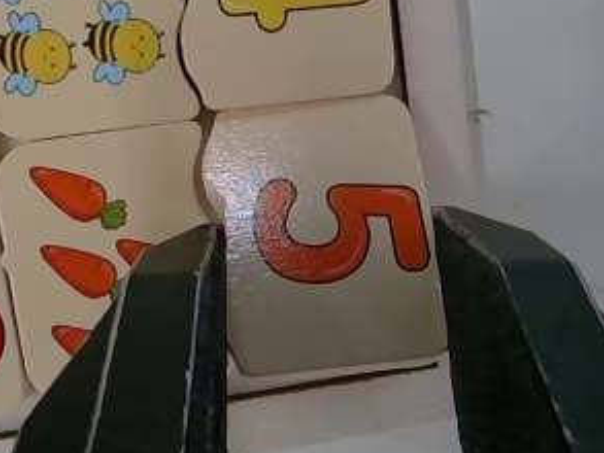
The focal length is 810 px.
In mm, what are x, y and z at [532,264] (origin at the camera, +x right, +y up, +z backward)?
(23, -4, -83)

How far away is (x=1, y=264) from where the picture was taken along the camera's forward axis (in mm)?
106

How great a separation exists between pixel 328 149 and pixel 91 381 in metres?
0.047

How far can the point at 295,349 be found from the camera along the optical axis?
0.353 feet

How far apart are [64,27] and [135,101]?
1.3cm

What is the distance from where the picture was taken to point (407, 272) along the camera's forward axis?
0.107 meters

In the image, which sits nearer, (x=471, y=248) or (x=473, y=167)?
(x=471, y=248)

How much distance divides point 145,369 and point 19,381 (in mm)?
47

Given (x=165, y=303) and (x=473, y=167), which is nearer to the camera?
(x=165, y=303)

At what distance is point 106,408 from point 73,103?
4.9cm

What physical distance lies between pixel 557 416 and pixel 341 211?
0.045 m

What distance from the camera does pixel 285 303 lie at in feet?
0.347

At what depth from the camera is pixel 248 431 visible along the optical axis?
0.118 m

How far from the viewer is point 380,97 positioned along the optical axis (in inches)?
4.22

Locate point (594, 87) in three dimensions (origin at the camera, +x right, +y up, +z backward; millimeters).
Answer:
(42, 20, -117)

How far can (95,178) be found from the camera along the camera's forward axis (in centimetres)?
10.5

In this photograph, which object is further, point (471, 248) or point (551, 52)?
point (551, 52)

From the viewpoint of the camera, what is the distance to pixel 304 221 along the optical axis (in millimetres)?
104

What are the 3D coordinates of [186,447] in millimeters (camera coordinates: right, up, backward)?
(-9, -18, -64)

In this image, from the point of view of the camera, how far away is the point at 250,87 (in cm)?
10.6
